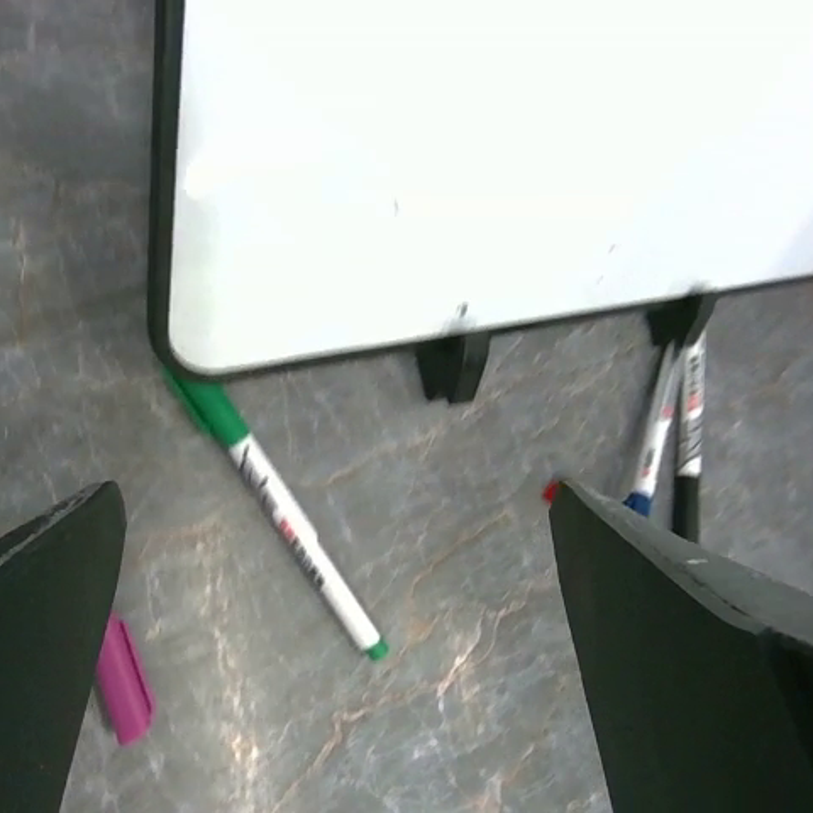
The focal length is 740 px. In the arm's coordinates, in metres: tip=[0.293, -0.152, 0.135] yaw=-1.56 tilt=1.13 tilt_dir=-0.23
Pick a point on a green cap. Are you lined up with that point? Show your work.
Green cap: pixel (202, 397)
Going straight down, the gripper lands at: (179, 521)
Gap right in the picture ≈ 0.003 m
Gap up in the picture ≈ 0.043 m
Picture right, in the arm's axes = (cos(yaw), sin(yaw)) = (cos(-1.56), sin(-1.56)) = (0.011, -1.000)
Picture up, in the arm's axes = (-sin(yaw), cos(yaw)) = (1.000, 0.011)
Move = gap right × picture right + gap up × picture up = 0.003 × (0.011, -1.000) + 0.043 × (1.000, 0.011) = (0.043, -0.003) m
Target = tip + move = (0.293, -0.152) + (0.043, -0.003) = (0.336, -0.155) m
Distance to move = √(0.043² + (-0.003)²) = 0.043 m
Lined up (within 0.02 m)? 0.043 ≥ 0.02, so no
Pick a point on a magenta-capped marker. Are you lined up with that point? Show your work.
Magenta-capped marker: pixel (127, 702)
Going straight down, the gripper lands at: (179, 521)
Gap right in the picture ≈ -0.016 m
Gap up in the picture ≈ -0.058 m
Picture right, in the arm's axes = (cos(yaw), sin(yaw)) = (cos(-1.56), sin(-1.56)) = (0.011, -1.000)
Picture up, in the arm's axes = (-sin(yaw), cos(yaw)) = (1.000, 0.011)
Move = gap right × picture right + gap up × picture up = -0.016 × (0.011, -1.000) + (-0.058) × (1.000, 0.011) = (-0.058, 0.015) m
Target = tip + move = (0.293, -0.152) + (-0.058, 0.015) = (0.235, -0.137) m
Distance to move = √((-0.058)² + 0.015²) = 0.060 m
Lined up (within 0.02 m)? 0.060 ≥ 0.02, so no
